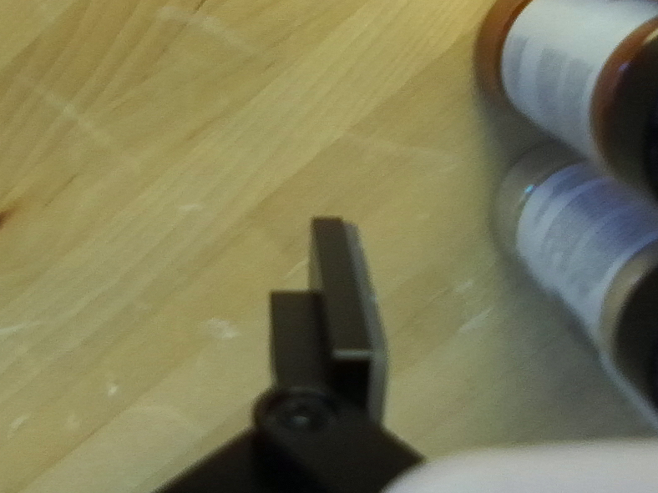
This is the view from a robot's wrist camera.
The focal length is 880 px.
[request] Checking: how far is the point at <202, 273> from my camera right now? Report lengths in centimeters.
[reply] About 29.3 centimeters
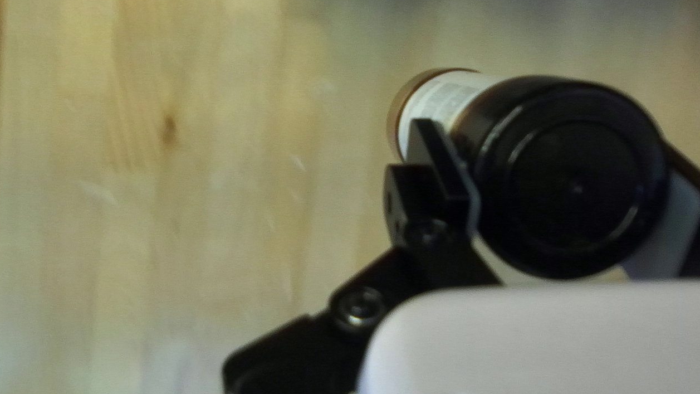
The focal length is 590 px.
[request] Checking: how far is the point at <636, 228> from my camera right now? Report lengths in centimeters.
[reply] About 13.6 centimeters
